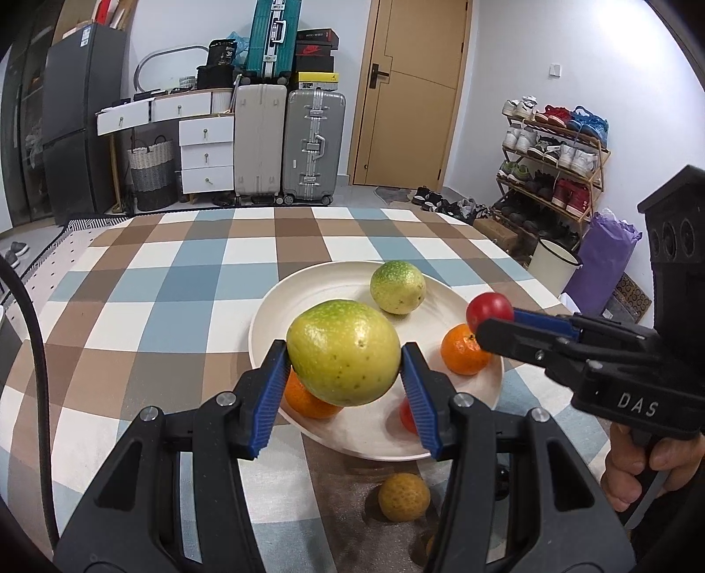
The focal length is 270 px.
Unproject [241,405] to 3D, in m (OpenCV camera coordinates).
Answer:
(-0.032, 0.040, 0.072)

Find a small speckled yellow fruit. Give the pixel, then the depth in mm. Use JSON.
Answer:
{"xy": [403, 497], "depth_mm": 124}

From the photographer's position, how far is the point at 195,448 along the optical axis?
0.051m

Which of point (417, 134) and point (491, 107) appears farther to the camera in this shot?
point (417, 134)

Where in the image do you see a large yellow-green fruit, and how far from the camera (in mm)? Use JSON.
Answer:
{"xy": [344, 353], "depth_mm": 102}

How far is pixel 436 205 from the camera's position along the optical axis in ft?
7.463

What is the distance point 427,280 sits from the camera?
1.076ft

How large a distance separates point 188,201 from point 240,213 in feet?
6.096

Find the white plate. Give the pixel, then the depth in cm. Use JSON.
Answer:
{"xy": [273, 309], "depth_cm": 25.9}

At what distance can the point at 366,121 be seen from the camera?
2367 millimetres

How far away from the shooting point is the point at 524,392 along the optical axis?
23.1 cm

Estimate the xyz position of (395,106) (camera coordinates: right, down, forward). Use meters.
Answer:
(0.505, -1.722, 2.328)

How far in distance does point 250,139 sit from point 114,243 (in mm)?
1603

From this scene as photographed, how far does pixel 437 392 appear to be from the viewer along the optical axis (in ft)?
0.263

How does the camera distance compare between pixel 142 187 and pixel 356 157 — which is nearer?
pixel 142 187

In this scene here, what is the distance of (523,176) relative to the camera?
5.256 feet

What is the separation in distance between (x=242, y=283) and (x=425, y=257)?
290 millimetres

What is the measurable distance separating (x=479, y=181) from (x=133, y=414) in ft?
9.714

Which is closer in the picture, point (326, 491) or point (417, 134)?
point (326, 491)

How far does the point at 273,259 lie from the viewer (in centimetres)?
37.9

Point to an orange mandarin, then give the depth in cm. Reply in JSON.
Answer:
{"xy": [304, 403], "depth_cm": 17.6}
